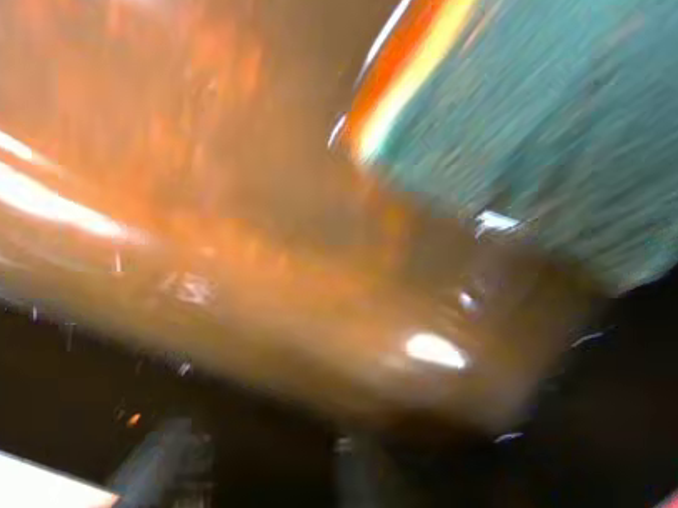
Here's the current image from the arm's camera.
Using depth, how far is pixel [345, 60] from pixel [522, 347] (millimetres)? 83 mm
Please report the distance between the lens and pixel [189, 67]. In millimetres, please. 104 mm
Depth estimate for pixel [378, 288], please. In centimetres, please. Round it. 13 cm
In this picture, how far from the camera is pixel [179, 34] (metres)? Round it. 0.10 m
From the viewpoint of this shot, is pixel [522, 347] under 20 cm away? Yes
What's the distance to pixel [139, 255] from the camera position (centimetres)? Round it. 12 cm
